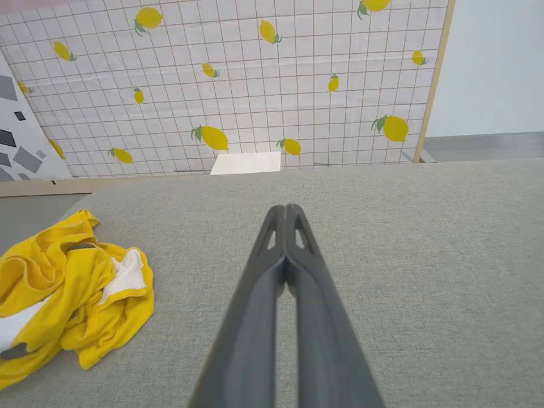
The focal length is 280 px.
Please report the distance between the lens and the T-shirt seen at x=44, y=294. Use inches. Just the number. 7.7
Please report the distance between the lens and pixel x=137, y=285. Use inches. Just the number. 9.4
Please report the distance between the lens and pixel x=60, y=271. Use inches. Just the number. 8.3
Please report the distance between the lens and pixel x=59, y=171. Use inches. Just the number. 39.9
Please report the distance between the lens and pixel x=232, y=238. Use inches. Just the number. 12.1
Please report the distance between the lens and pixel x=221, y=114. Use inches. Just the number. 33.9
